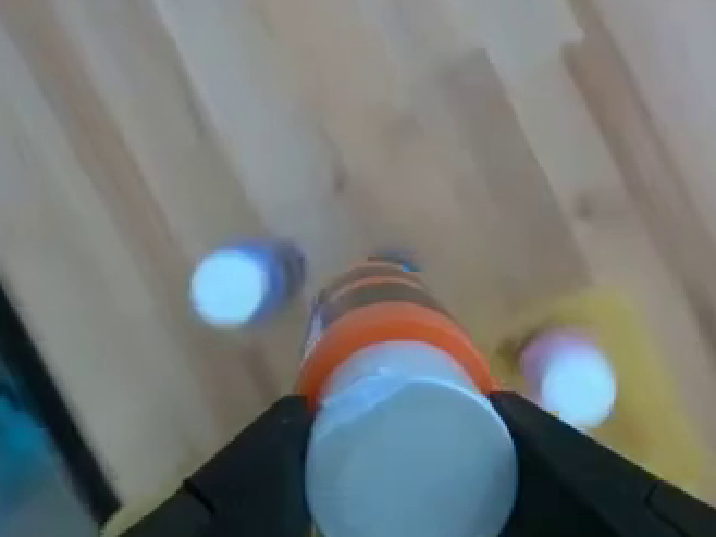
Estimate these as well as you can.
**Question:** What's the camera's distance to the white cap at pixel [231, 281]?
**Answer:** From where the picture was taken, the white cap at pixel [231, 281] is about 26.3 cm away.

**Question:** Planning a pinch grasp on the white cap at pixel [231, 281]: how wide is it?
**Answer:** The estimated width of the white cap at pixel [231, 281] is 2.8 cm.

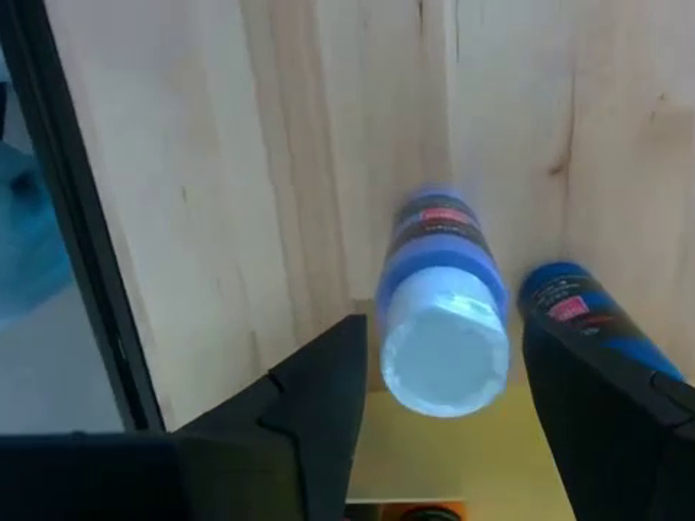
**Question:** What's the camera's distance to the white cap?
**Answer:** From where the picture was taken, the white cap is about 9.3 cm away.

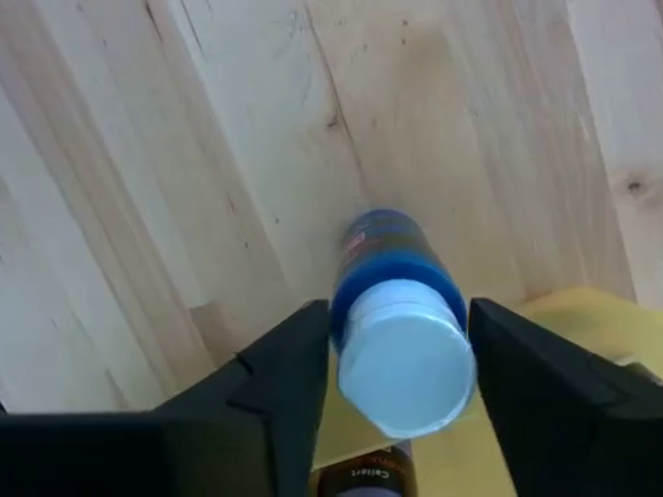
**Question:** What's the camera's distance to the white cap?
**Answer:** From where the picture was taken, the white cap is about 8.5 cm away.

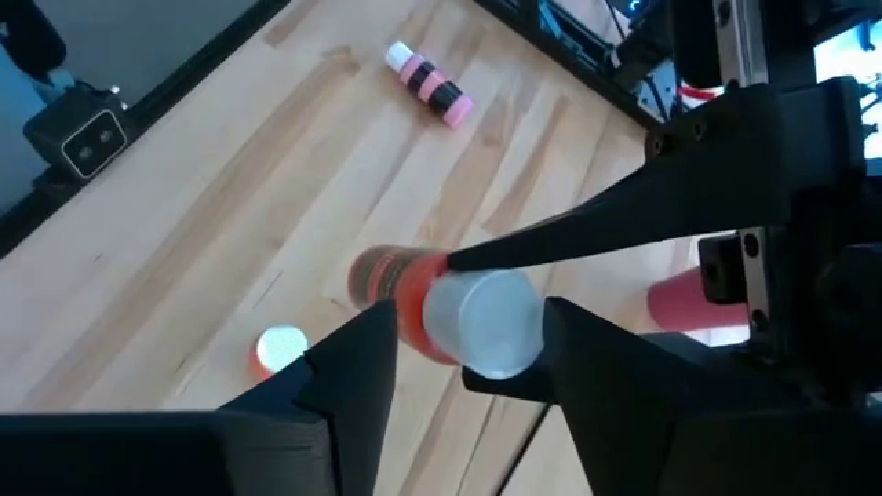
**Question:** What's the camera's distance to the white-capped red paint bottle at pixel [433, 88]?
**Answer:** From where the picture was taken, the white-capped red paint bottle at pixel [433, 88] is about 44.9 cm away.

